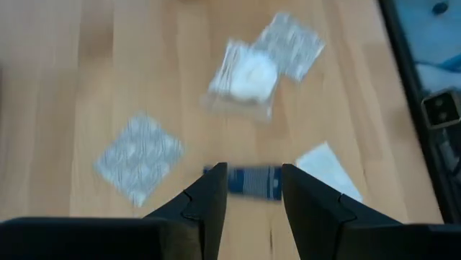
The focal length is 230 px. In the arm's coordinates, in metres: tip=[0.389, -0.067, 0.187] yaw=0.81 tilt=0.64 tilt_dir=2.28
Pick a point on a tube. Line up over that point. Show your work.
Tube: at (252, 180)
Going straight down, the gripper lands at: (230, 191)
Gap right in the picture ~ 0.026 m
Gap up in the picture ~ 0.012 m
Picture right, in the arm's axes = (cos(yaw), sin(yaw)) = (cos(0.81), sin(0.81)) = (0.689, 0.724)
Picture up, in the arm's axes = (-sin(yaw), cos(yaw)) = (-0.724, 0.689)
Move = gap right * picture right + gap up * picture up = 0.026 * (0.689, 0.724) + 0.012 * (-0.724, 0.689) = (0.009, 0.027) m
Target = tip + move = (0.389, -0.067) + (0.009, 0.027) = (0.398, -0.040) m
Distance to move = sqrt(0.009**2 + 0.027**2) = 0.028 m
Lined up before moving (within 0.02 m)? 0.028 >= 0.02, so no
